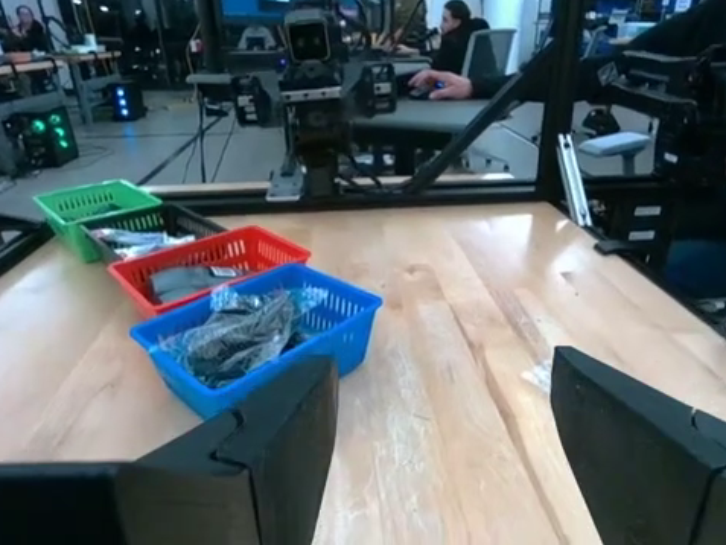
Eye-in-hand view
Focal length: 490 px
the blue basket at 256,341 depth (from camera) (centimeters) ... 34.2
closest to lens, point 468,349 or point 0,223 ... point 468,349
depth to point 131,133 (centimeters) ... 472.0
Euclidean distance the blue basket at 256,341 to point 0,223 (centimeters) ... 48.8
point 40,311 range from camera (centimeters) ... 49.5
